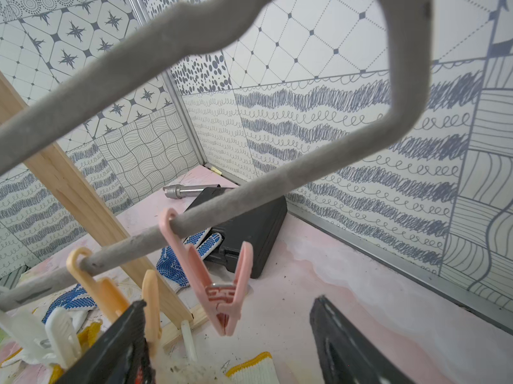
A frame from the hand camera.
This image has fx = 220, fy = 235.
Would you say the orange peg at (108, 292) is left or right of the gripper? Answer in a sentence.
I'm going with left.
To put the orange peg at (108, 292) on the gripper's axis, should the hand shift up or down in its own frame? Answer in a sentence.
Move down.
